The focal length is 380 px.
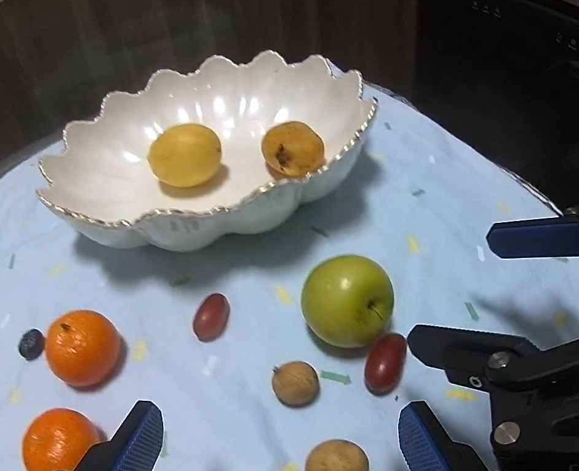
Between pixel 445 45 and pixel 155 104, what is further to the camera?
pixel 445 45

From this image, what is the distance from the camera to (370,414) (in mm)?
165

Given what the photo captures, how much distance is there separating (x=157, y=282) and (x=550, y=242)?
23.4cm

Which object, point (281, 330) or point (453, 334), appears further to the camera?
point (281, 330)

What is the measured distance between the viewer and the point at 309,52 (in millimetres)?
735

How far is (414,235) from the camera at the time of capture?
254 millimetres

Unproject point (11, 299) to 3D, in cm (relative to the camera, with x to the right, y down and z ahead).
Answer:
(-22.6, 4.1, 24.5)

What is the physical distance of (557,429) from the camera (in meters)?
0.06

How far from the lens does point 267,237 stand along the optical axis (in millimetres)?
265

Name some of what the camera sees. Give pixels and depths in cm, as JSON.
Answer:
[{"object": "blueberry", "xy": [30, 345], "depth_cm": 20.1}, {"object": "dark appliance", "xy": [519, 72], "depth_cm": 52.5}, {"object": "green apple", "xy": [346, 299], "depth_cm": 17.3}, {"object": "white scalloped bowl", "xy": [112, 177], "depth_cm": 32.9}, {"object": "brownish-yellow fruit", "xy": [292, 149], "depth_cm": 27.7}, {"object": "yellow round fruit", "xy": [185, 154], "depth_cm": 27.8}]

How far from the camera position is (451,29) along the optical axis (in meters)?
0.63

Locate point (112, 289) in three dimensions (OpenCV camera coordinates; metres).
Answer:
(-0.125, 0.034, 0.244)

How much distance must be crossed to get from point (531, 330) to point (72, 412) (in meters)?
0.26

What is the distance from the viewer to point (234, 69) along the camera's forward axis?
39.2 cm

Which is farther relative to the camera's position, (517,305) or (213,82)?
(213,82)

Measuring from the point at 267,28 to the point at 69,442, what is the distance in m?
0.74

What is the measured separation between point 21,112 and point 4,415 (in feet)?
2.05

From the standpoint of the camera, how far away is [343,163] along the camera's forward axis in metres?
0.23
